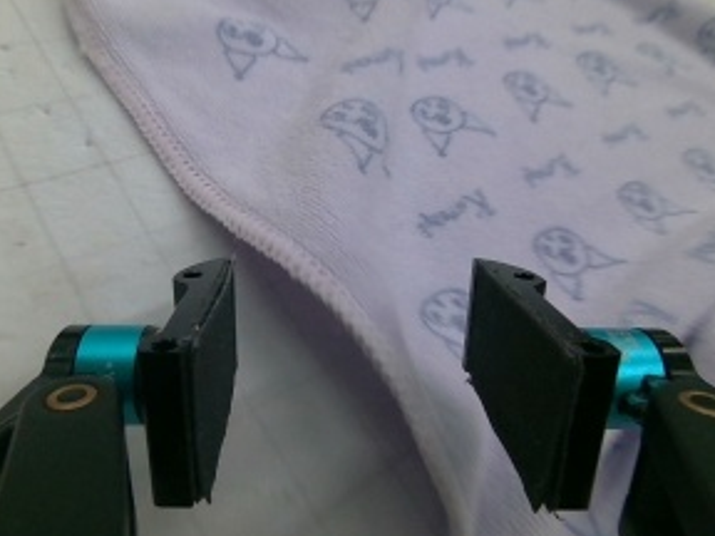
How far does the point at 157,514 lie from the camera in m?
0.092

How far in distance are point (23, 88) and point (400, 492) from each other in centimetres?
13.4

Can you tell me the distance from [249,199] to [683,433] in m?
0.088

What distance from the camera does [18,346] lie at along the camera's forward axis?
97 mm

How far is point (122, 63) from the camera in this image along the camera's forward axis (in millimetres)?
138

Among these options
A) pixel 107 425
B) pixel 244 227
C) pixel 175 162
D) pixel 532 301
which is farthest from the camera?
pixel 175 162

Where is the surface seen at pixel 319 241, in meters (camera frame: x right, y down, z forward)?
(-0.008, -0.005, 0.112)

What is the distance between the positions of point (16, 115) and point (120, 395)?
9.7cm

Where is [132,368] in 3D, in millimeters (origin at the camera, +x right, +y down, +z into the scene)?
(-31, 14, 70)

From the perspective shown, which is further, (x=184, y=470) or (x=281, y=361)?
(x=281, y=361)

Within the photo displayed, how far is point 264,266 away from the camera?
0.113 m

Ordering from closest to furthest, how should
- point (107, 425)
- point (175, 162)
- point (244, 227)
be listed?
point (107, 425) < point (244, 227) < point (175, 162)

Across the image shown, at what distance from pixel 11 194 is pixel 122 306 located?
0.038 m

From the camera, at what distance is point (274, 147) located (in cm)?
13.8

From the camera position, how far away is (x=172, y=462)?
6.7 centimetres

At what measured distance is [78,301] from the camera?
0.349 feet

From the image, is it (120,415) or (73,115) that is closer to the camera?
(120,415)

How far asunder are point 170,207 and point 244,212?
26 millimetres

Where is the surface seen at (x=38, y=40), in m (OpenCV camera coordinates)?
(-0.089, -0.063, 0.140)

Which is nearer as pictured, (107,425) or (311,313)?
(107,425)

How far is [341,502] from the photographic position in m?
0.106

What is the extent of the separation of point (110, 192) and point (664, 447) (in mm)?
117

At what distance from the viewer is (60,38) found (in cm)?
14.4
